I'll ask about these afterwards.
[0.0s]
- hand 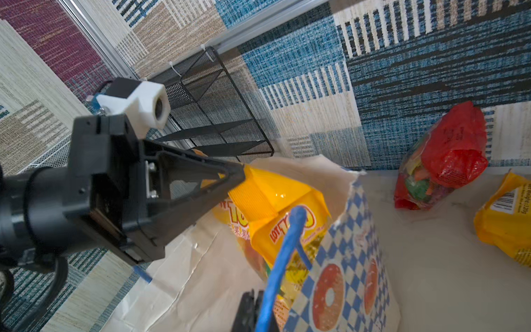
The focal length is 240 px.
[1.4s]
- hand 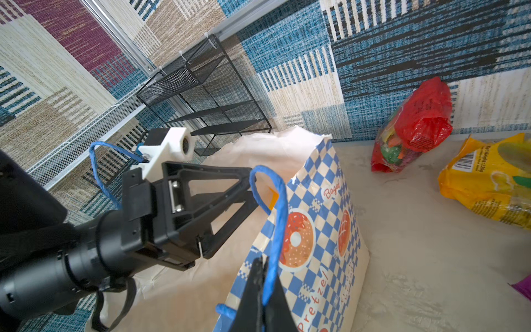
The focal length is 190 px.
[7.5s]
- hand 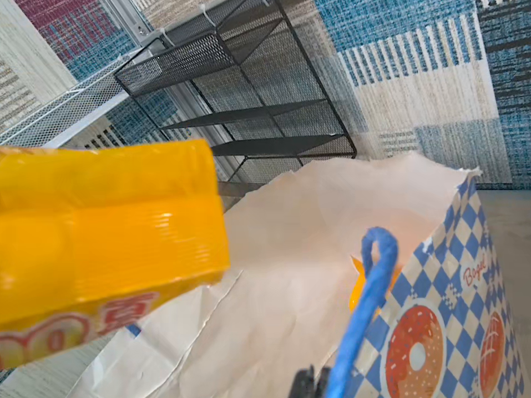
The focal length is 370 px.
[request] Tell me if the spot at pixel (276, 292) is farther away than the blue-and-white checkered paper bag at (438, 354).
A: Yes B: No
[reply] A
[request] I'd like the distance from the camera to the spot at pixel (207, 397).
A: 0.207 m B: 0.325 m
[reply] B
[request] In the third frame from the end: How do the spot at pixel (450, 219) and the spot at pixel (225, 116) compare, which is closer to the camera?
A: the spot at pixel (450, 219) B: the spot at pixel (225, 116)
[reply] A
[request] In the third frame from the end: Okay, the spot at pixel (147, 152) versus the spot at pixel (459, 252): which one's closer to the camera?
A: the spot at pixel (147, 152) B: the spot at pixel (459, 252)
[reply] A
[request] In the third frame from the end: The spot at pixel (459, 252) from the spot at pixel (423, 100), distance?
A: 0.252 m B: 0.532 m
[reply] A
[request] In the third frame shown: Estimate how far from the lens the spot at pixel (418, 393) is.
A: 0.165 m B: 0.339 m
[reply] A
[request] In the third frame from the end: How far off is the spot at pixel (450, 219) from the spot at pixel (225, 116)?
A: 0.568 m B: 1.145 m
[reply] A
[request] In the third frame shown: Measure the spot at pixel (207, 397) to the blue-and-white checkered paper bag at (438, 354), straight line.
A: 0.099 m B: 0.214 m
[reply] B
